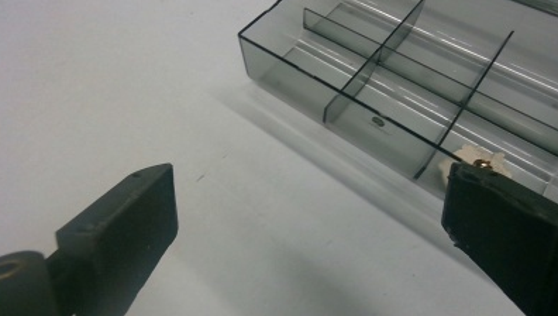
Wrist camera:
> Find the real distance, not the image one, between the point at column 319, row 48 and the point at column 348, row 196.
114 mm.
> Say the depth of the point at column 112, row 33.
249 mm.
> Can you tell me which is farther away, the point at column 347, row 227 or the point at column 462, row 72?
The point at column 462, row 72.
> The point at column 486, row 52 or the point at column 117, row 16: which one is nearer the camera?
The point at column 486, row 52.
> Give me the range from the camera to the point at column 348, row 196.
173 mm.
> How far is the point at column 319, row 48 from me, looking through this camera?
224 mm.
